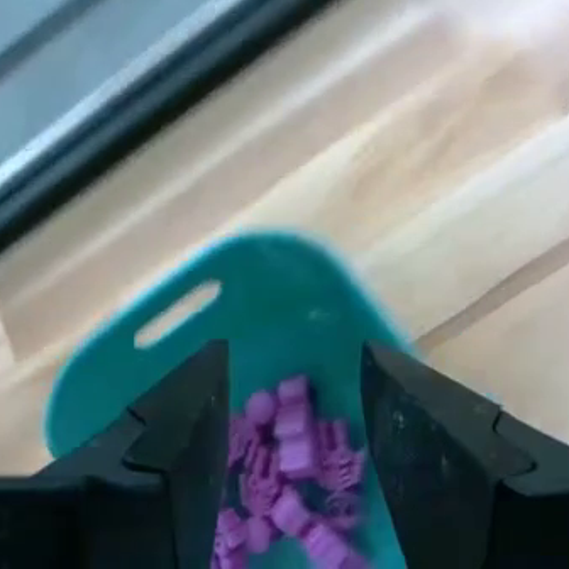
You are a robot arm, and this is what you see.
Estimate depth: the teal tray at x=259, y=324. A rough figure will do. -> Roughly 0.20 m.
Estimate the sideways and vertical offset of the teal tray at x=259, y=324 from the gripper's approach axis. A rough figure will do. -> 0.01 m left, then 0.03 m down.
